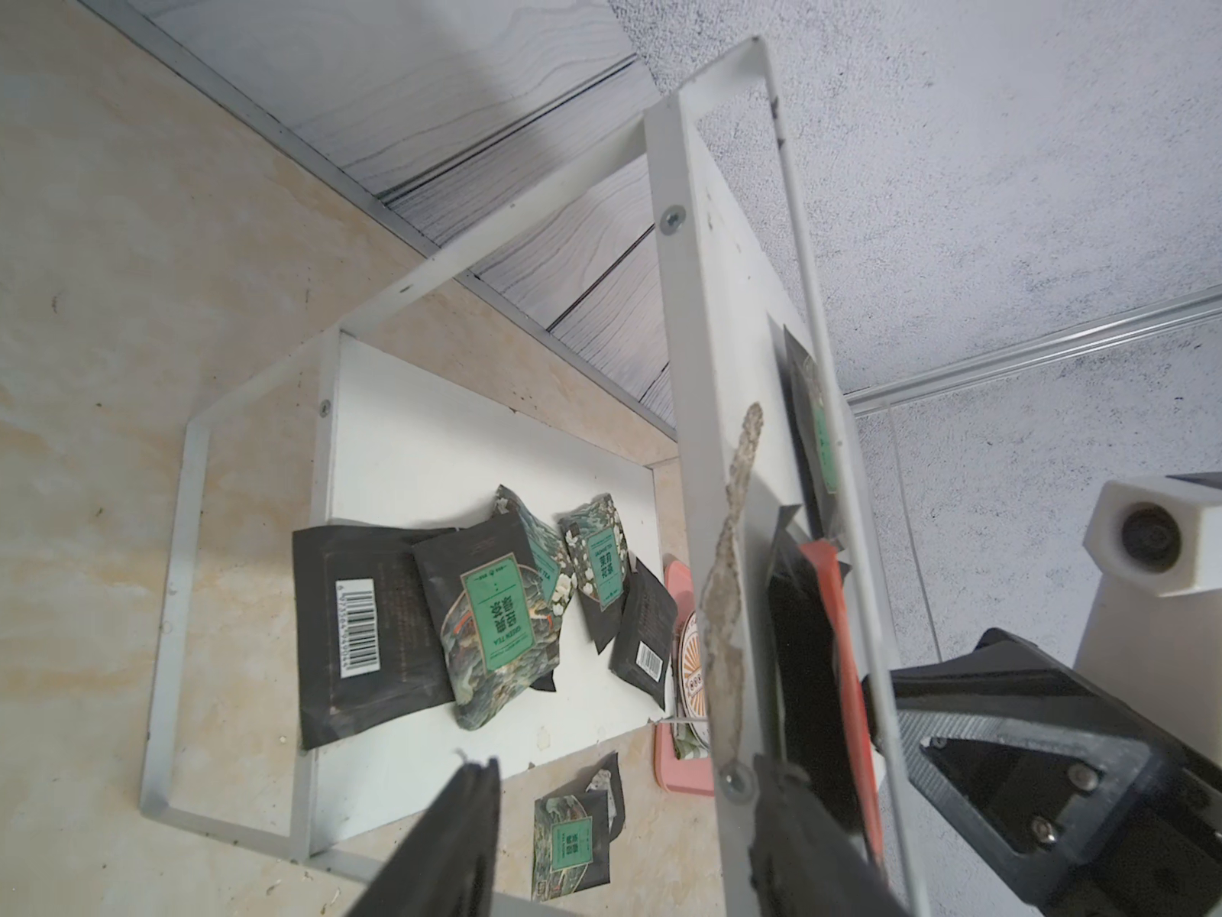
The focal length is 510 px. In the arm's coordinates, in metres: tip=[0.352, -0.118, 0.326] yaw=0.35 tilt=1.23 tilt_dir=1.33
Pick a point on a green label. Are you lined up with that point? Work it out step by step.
Green label: pixel (493, 584)
Spot straight below the gripper: (75, 756)
Gap right in the image: about 0.093 m
Gap up in the image: about 0.072 m
Image right, in the arm's axes = (cos(yaw), sin(yaw)) = (cos(0.35), sin(0.35)) = (0.939, 0.343)
Image up, in the arm's axes = (-sin(yaw), cos(yaw)) = (-0.343, 0.939)
Move = gap right * image right + gap up * image up = 0.093 * (0.939, 0.343) + 0.072 * (-0.343, 0.939) = (0.063, 0.100) m
Goal = tip + move = (0.352, -0.118) + (0.063, 0.100) = (0.415, -0.018) m
Length of the move = sqrt(0.063^2 + 0.100^2) = 0.118 m
Lined up (within 0.02 m)? 0.118 >= 0.02, so no
